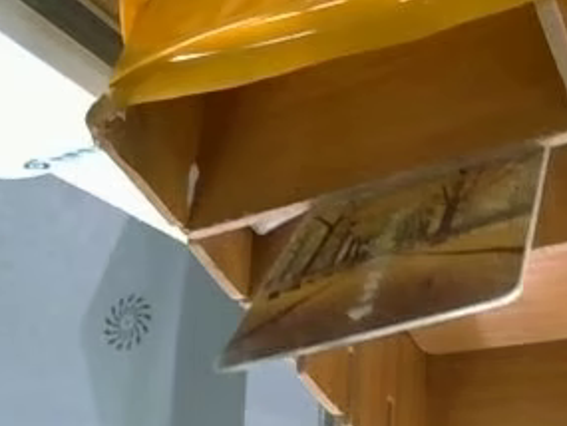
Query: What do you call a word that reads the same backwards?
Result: A palindrome
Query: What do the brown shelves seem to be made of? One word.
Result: Wood
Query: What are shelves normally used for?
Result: Storing or displaying things
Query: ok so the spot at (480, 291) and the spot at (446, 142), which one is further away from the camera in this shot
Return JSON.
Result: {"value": "spot at (446, 142)"}
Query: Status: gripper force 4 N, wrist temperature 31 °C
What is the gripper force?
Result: The gripper force is 4 N.
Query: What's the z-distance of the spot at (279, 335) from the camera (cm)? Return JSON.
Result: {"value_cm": 14.5}
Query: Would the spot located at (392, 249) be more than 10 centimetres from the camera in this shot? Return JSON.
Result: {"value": true}
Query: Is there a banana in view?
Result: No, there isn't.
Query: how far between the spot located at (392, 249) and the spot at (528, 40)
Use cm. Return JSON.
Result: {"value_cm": 5.4}
